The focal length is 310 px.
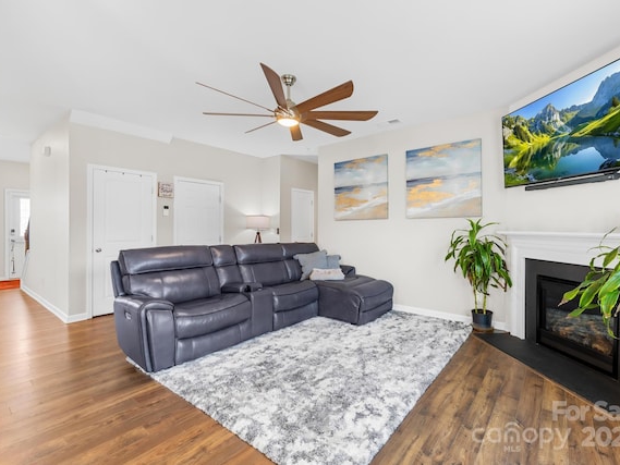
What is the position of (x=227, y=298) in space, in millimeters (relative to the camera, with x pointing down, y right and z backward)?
(657, -815, -3035)

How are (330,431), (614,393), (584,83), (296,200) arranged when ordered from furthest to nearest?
(296,200) → (584,83) → (614,393) → (330,431)

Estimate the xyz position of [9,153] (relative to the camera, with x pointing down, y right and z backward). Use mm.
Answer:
(-1516, -5730, -5944)

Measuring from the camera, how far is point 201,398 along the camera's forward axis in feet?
6.87

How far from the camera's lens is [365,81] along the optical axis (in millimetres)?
2988

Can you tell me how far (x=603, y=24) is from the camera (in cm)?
212

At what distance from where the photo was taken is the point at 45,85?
10.4 feet

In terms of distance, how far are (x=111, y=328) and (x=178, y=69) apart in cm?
301

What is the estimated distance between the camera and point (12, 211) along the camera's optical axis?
21.7ft

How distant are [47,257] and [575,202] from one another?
6617mm

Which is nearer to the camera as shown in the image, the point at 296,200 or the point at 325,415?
the point at 325,415

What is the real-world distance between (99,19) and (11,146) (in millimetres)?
5083

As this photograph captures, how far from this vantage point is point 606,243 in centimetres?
233

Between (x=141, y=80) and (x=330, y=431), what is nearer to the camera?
(x=330, y=431)

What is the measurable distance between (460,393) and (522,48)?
2711 mm

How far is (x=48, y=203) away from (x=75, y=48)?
3003 millimetres

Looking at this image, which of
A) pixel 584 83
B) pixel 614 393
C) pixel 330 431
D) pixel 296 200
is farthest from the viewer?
pixel 296 200

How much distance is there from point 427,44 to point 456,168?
6.09ft

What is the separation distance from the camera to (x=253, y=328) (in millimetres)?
3183

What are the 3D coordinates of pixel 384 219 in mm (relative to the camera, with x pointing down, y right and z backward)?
(-194, 1107, -4521)

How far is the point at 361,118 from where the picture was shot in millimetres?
2745

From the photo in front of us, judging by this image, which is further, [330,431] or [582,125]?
[582,125]

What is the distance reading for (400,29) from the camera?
7.29ft
